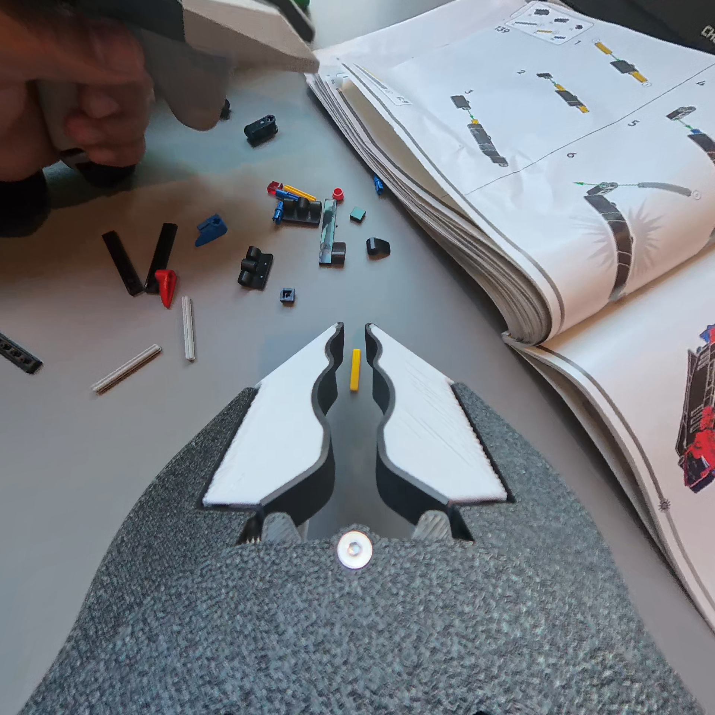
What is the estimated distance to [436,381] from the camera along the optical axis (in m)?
0.098

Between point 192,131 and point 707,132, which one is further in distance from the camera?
point 192,131

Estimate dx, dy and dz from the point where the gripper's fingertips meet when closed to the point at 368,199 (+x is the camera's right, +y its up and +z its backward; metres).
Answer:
(0.008, 0.092, -0.048)

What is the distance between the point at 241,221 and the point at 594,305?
0.206 meters

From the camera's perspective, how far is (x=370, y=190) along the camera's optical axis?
20.3 centimetres

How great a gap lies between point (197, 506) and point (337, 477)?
0.328 ft

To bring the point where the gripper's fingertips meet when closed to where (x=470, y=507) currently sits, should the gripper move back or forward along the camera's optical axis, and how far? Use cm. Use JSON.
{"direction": "back", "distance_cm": 9.0}

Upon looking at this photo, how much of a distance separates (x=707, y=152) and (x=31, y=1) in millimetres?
295

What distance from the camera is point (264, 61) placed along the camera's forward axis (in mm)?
141

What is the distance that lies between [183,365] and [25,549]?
4.34 inches

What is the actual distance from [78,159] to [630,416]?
1.079 ft

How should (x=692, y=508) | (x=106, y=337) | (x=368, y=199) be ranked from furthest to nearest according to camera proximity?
(x=368, y=199) → (x=106, y=337) → (x=692, y=508)

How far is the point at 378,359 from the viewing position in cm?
10.9

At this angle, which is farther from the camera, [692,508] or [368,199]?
[368,199]

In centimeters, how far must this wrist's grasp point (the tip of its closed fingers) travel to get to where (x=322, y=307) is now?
3.8

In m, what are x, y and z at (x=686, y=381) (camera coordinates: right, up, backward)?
(0.151, -0.011, -0.138)

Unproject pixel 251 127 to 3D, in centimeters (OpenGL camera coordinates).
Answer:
(-7.3, 15.9, -20.7)

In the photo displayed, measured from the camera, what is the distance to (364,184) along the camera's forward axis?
0.204m

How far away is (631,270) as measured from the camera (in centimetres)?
14.0

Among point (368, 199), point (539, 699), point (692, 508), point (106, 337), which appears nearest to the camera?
point (539, 699)

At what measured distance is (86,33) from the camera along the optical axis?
0.390ft

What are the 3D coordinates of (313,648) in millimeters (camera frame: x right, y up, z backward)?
(-6, -40, -41)

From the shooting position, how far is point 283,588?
4.7cm

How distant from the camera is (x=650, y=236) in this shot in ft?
0.453

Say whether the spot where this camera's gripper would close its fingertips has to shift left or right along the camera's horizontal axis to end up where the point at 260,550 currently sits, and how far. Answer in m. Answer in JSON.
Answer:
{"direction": "left", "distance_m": 0.016}

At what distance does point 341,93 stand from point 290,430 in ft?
0.772

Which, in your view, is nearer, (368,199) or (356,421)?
(356,421)
